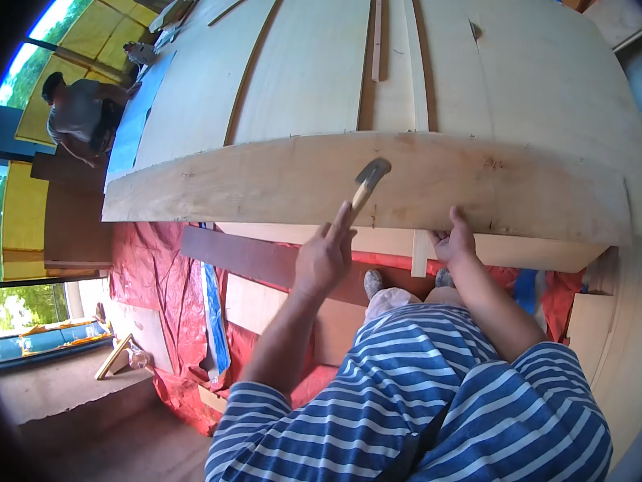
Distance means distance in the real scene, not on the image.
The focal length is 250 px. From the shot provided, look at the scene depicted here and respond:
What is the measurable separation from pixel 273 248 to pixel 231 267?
393mm

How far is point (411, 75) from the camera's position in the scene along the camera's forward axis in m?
0.54

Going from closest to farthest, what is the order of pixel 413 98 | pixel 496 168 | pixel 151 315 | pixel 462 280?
pixel 462 280
pixel 496 168
pixel 413 98
pixel 151 315

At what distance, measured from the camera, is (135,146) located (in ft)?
3.06

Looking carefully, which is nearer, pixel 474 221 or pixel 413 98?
pixel 474 221

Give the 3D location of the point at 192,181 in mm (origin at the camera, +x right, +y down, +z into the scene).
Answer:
(-436, -198, 727)

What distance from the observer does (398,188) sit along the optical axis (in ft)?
1.70

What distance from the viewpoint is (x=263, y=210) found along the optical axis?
0.62m

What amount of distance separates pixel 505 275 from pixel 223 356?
203.7 cm

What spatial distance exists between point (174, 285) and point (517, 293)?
255.1 centimetres

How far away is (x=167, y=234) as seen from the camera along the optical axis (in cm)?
188.4

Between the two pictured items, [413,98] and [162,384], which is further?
[162,384]

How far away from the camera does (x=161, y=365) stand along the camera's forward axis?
6.905ft

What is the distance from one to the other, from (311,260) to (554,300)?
1522mm

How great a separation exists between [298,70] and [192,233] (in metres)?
1.55

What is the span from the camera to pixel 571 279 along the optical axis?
2.963 ft

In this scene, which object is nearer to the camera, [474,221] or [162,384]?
[474,221]

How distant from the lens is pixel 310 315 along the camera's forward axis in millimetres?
392

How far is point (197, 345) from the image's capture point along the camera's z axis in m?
1.82

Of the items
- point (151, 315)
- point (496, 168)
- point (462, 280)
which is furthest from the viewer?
point (151, 315)

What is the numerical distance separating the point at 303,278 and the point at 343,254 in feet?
0.25

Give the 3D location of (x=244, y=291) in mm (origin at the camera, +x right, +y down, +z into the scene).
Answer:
(-538, 342, 1626)

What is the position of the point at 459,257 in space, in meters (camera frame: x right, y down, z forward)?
(0.257, 0.031, 0.408)
